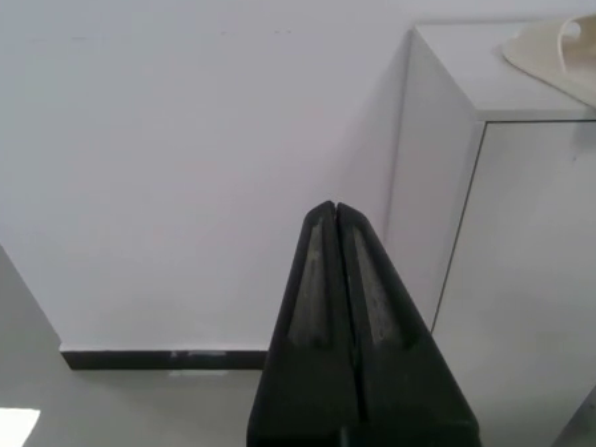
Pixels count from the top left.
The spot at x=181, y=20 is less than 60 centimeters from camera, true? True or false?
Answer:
True
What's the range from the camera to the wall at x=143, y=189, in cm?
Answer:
Around 53.8 centimeters
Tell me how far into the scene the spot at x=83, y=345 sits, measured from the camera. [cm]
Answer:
Around 76.9 centimeters
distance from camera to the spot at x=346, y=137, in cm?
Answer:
Around 49.0 centimeters
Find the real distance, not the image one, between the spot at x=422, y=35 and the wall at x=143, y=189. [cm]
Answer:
Around 35.9 centimeters
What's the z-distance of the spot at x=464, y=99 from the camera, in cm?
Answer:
Around 28.2 centimeters
